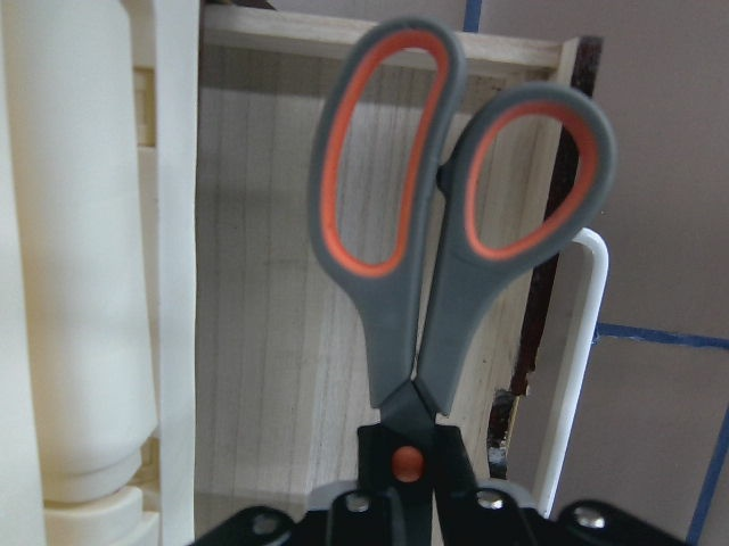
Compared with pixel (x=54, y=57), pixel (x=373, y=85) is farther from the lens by 5.2 inches.
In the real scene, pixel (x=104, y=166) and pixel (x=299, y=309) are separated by 6.3 inches, point to point.
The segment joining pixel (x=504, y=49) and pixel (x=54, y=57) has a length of 6.3 inches.
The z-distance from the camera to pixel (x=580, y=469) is 17.0 inches.
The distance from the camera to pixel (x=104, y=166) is 5.3 inches.
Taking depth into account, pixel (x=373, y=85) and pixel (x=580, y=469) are 13.9 inches apart.
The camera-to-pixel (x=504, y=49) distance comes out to 8.2 inches.
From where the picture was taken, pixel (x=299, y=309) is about 11.2 inches away.
